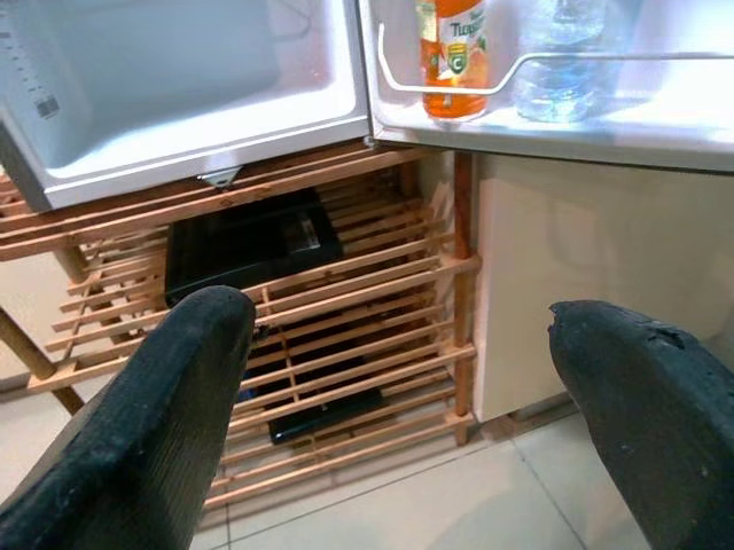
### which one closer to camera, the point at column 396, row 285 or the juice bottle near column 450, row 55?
The juice bottle near column 450, row 55

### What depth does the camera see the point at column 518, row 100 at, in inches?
About 14 inches

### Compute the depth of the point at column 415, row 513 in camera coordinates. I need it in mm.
About 813 millimetres

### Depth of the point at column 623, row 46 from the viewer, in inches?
About 13 inches

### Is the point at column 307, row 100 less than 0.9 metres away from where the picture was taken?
Yes

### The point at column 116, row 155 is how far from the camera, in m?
About 0.55 metres

